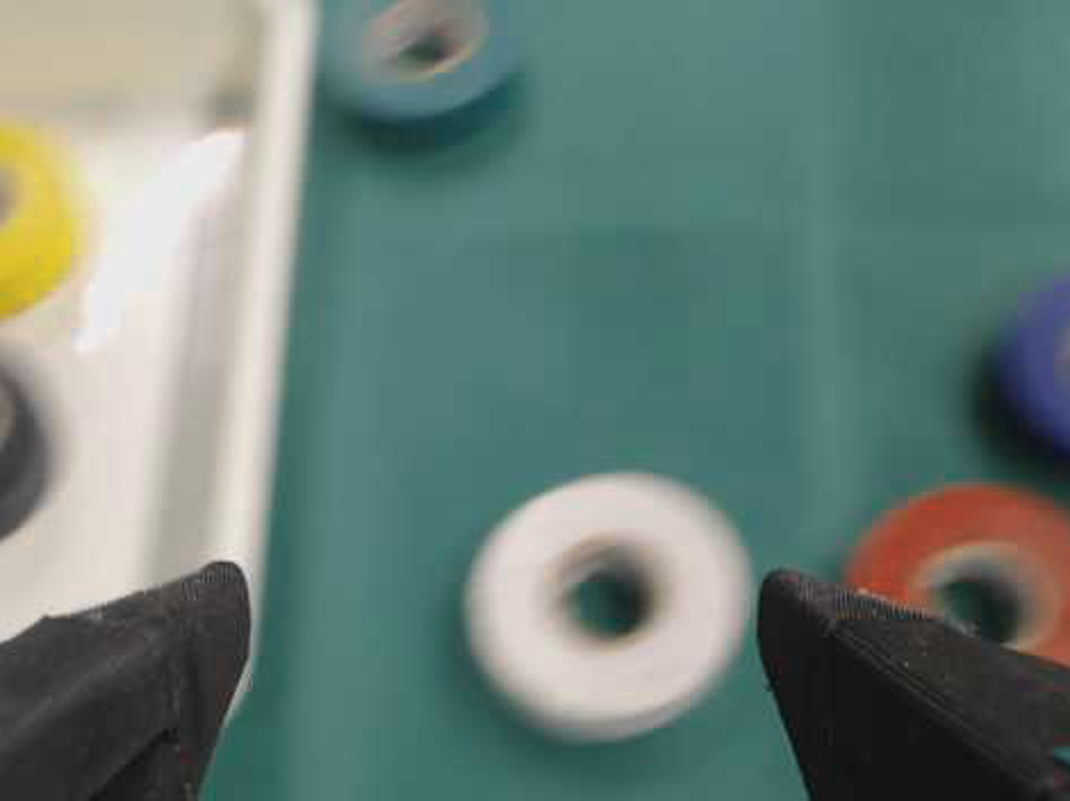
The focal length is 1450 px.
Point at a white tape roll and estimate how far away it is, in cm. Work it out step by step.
Position in the image: (590, 683)
Endpoints: (518, 510), (704, 695)
Apparent span = √((704 - 518)² + (695 - 510)²) = 262 px
True span ≈ 7.9 cm
Depth = focal length × true span / apparent span = 1450 × 7.9 / 262 = 43.7 cm
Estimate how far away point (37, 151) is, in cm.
50.6
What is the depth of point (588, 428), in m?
0.479
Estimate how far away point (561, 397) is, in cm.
48.5
